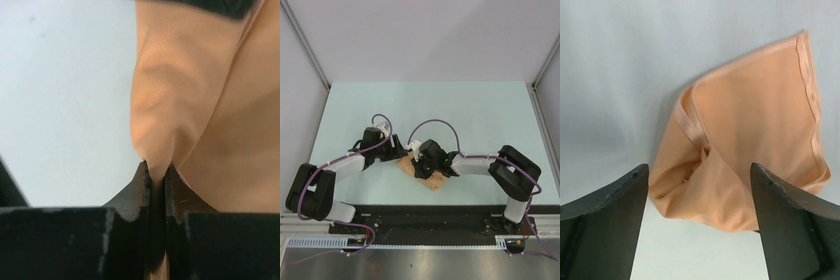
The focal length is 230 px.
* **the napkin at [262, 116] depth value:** 13.4 cm
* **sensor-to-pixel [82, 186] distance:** 18.3 cm
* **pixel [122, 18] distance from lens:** 15.5 cm
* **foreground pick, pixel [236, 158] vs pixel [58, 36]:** Pixel [236, 158]
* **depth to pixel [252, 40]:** 12.9 cm
